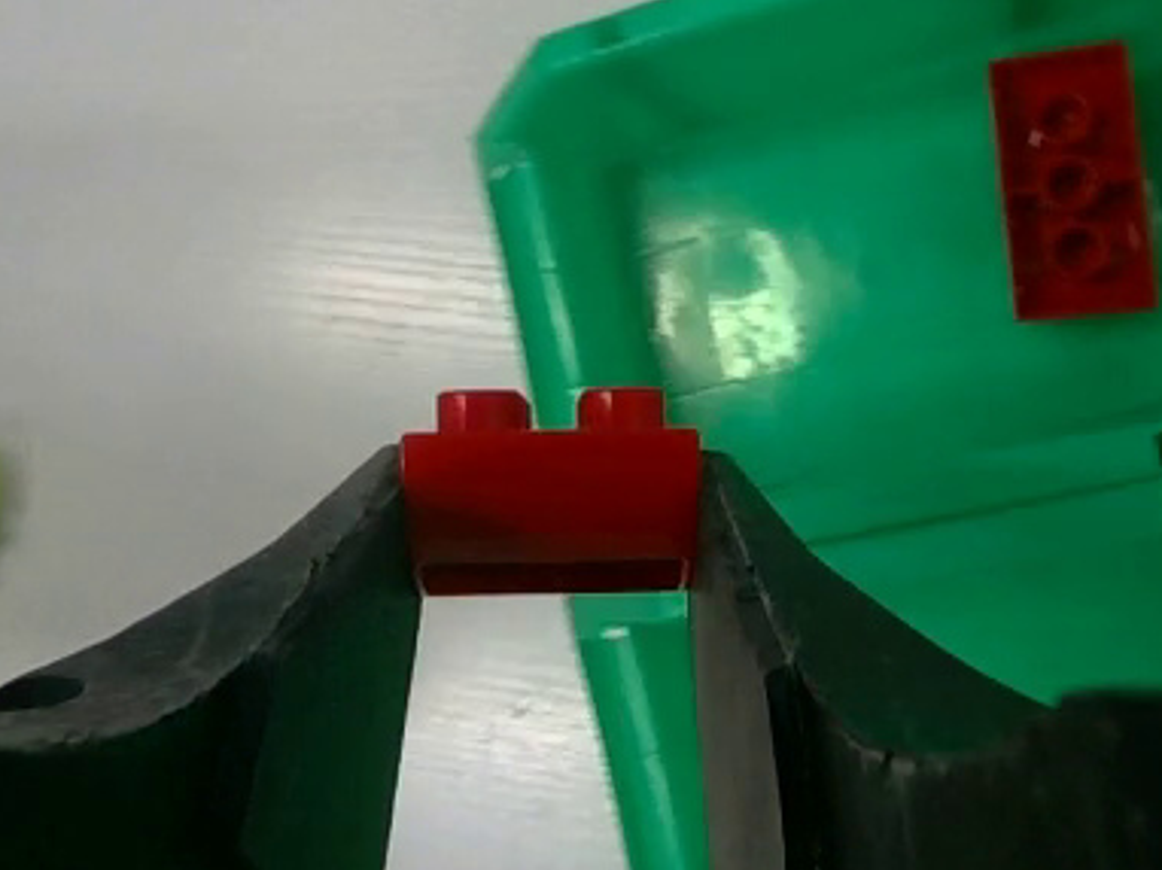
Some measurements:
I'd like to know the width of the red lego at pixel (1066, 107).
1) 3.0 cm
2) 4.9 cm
1
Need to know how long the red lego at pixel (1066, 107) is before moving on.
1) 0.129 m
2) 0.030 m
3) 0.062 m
3
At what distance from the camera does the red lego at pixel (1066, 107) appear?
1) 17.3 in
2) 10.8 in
2
